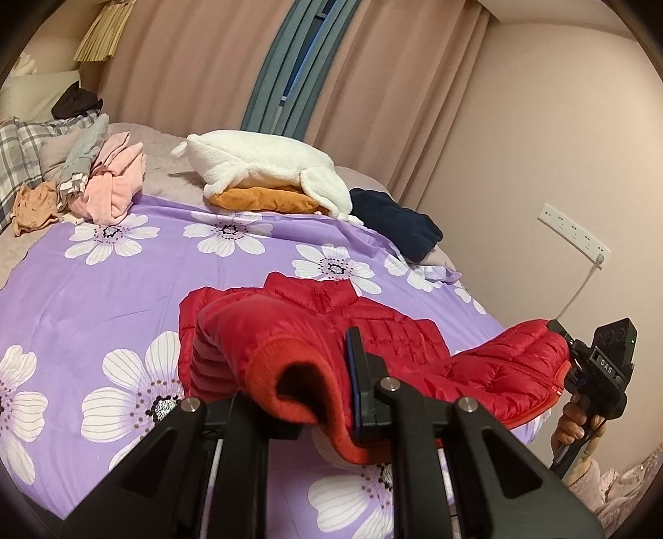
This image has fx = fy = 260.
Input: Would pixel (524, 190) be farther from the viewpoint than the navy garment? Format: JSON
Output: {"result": true}
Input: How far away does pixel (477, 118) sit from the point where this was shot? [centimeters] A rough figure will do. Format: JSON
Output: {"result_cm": 122}
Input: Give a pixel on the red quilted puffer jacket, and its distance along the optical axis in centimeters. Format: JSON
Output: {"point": [385, 331], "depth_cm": 45}
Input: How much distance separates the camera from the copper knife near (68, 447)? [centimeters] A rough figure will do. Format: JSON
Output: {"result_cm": null}
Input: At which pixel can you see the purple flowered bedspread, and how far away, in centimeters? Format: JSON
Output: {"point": [124, 282], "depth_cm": 35}
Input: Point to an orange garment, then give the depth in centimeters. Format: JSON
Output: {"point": [268, 200], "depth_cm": 65}
